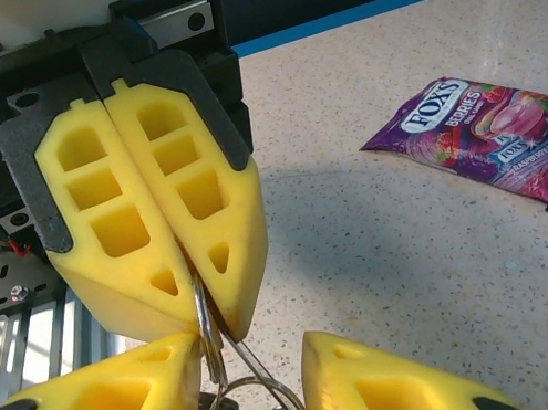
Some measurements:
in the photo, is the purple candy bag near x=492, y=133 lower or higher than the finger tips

higher

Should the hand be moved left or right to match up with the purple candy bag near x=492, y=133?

right

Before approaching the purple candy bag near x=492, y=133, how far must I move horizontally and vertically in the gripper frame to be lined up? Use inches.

right by 8.2 and down by 1.7

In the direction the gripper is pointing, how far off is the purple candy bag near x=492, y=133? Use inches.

11.1

